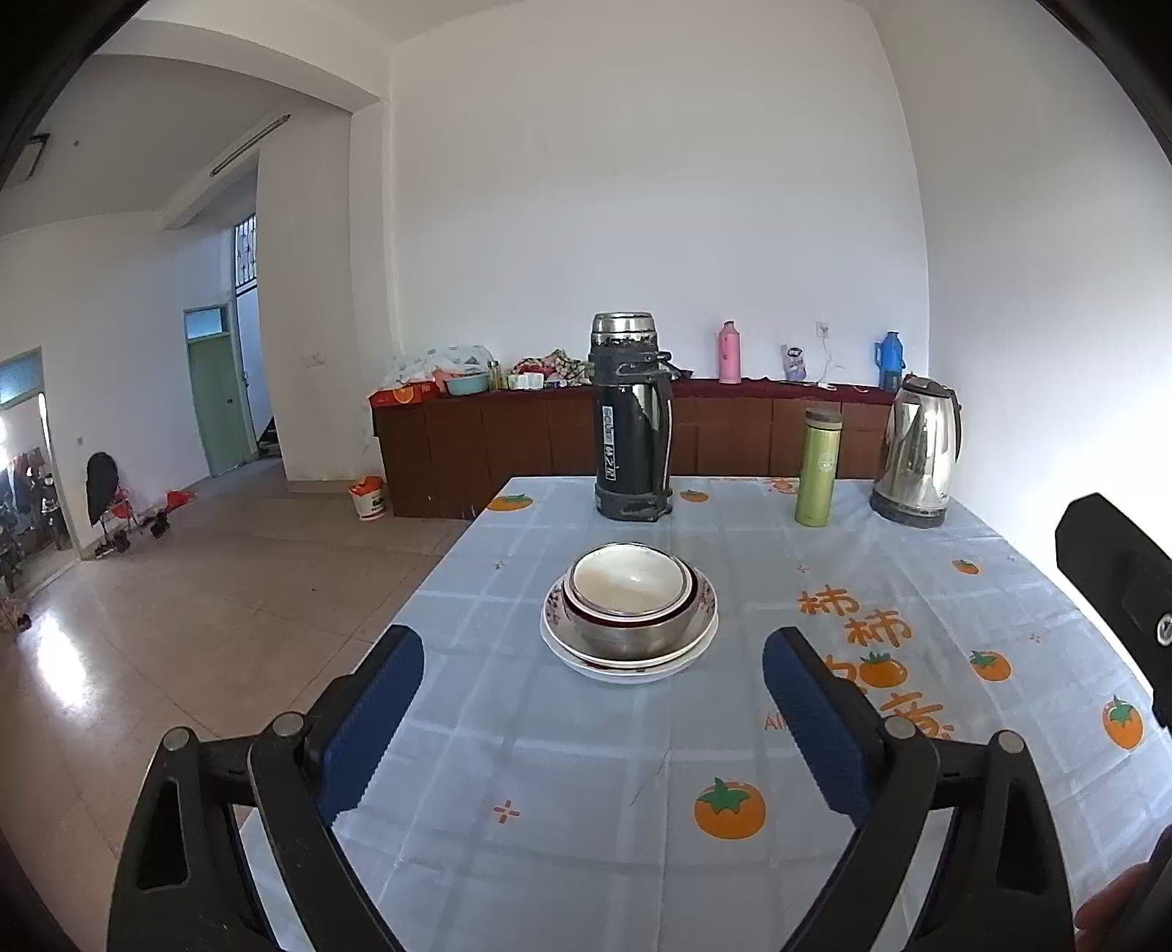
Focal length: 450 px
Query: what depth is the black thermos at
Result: ~68.1cm
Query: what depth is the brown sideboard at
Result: ~257.3cm
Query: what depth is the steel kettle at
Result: ~62.7cm
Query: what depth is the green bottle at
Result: ~64.5cm
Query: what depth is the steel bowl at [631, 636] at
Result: ~36.3cm
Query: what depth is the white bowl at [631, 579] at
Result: ~43.2cm
